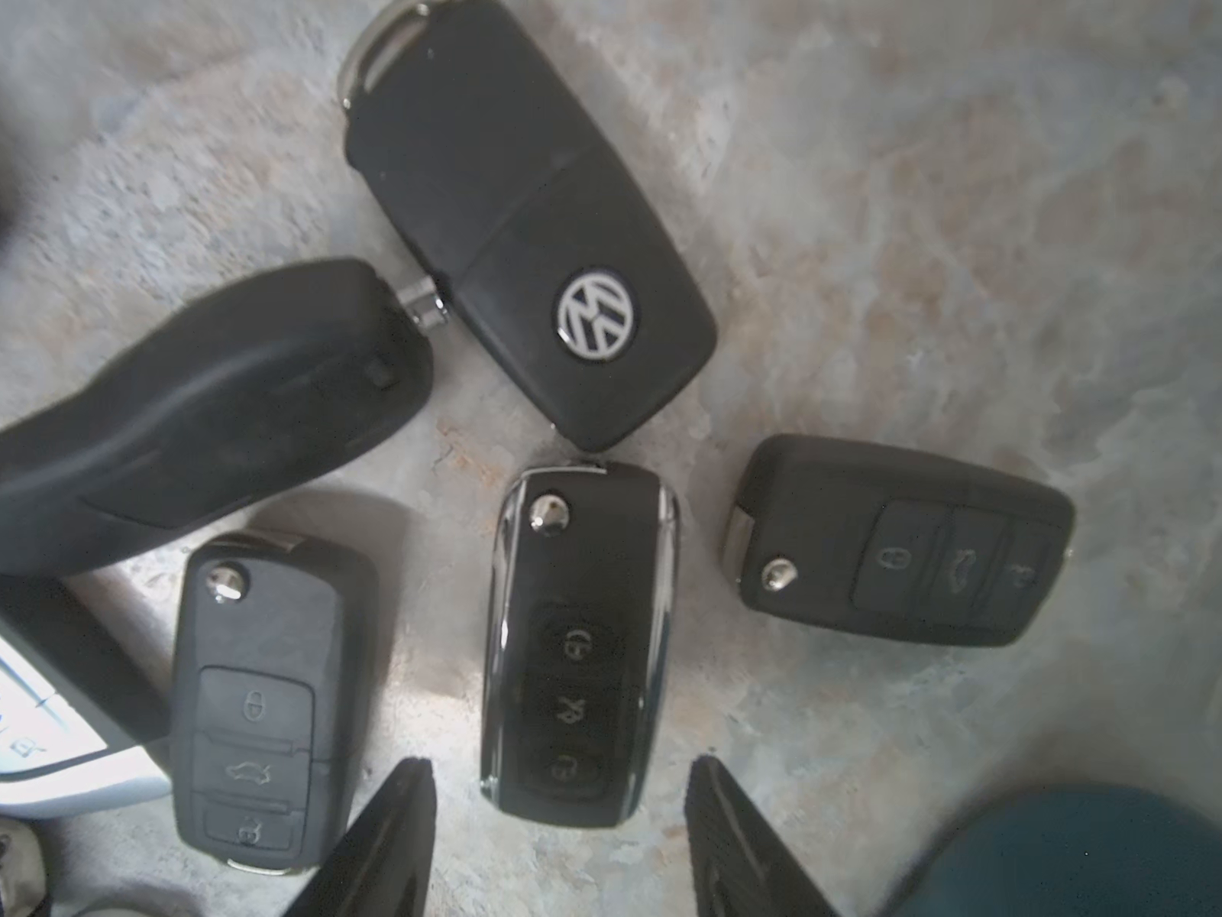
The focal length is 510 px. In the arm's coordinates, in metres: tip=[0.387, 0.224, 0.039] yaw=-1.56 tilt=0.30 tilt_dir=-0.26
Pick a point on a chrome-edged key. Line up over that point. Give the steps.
Chrome-edged key: pixel (577, 642)
Going straight down, the gripper lands at: (556, 763)
Error right in the image ≈ 0.004 m
Error up in the image ≈ 0.024 m
Image right, in the arm's axes = (cos(yaw), sin(yaw)) = (cos(-1.56), sin(-1.56)) = (0.011, -1.000)
Image up, in the arm's axes = (-sin(yaw), cos(yaw)) = (1.000, 0.011)
Move = error right × image right + error up × image up = 0.004 × (0.011, -1.000) + 0.024 × (1.000, 0.011) = (0.024, -0.004) m
New position = tip + move = (0.387, 0.224) + (0.024, -0.004) = (0.411, 0.220) m
Distance to move = √(0.024² + (-0.004)²) = 0.024 m
Lined up to begin with (within 0.02 m)? 0.024 ≥ 0.02, so no
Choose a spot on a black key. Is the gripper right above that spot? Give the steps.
Black key: pixel (261, 699)
Going straight down, the gripper lands at: (556, 763)
Error right in the image ≈ -0.054 m
Error up in the image ≈ 0.014 m
Image right, in the arm's axes = (cos(yaw), sin(yaw)) = (cos(-1.56), sin(-1.56)) = (0.011, -1.000)
Image up, in the arm's axes = (-sin(yaw), cos(yaw)) = (1.000, 0.011)
Move = error right × image right + error up × image up = -0.054 × (0.011, -1.000) + 0.014 × (1.000, 0.011) = (0.013, 0.054) m
New position = tip + move = (0.387, 0.224) + (0.013, 0.054) = (0.400, 0.278) m
Distance to move = √(0.013² + 0.054²) = 0.056 m
Lined up (within 0.02 m)? 0.056 ≥ 0.02, so no
